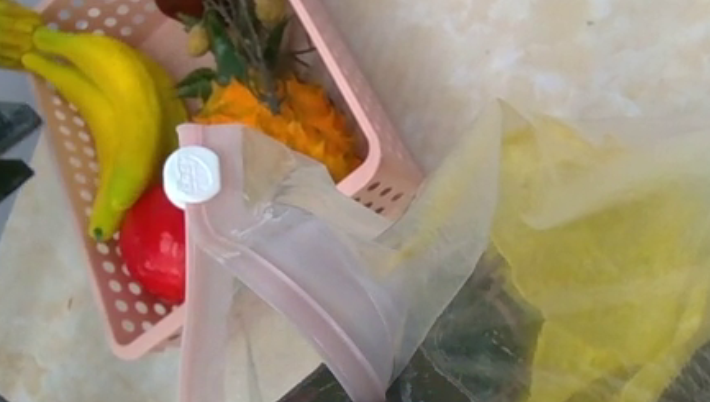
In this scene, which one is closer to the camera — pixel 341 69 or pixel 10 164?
pixel 341 69

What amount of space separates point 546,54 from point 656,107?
74 mm

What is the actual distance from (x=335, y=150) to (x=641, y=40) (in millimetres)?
183

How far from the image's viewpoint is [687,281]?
1.084 ft

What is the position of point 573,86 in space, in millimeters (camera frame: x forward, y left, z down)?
(406, -127, -66)

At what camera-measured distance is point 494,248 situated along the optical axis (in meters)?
0.374

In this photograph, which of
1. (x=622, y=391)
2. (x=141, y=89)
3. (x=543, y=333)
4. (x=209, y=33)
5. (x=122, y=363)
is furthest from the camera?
(x=122, y=363)

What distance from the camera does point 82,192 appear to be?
19.59 inches

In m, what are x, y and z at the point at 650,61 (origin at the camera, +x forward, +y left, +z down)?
(0.386, -0.164, -0.077)

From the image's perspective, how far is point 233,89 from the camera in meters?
0.412

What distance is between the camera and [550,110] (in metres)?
0.410

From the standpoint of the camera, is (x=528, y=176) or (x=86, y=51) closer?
(x=528, y=176)

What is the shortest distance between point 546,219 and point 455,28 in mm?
153

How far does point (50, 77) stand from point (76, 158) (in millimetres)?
68

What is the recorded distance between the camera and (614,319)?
34.0cm

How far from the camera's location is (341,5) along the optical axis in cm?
51.0

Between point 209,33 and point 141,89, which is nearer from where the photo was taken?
point 209,33

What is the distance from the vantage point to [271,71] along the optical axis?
1.364ft

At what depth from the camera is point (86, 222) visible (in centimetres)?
48.1

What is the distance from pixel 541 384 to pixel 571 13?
0.714 ft

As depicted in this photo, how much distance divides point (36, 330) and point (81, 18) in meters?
0.256

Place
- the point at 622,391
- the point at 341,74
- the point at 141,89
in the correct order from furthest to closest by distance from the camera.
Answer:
the point at 141,89, the point at 341,74, the point at 622,391

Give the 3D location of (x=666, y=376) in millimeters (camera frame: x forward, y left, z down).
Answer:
(323, -148, 83)
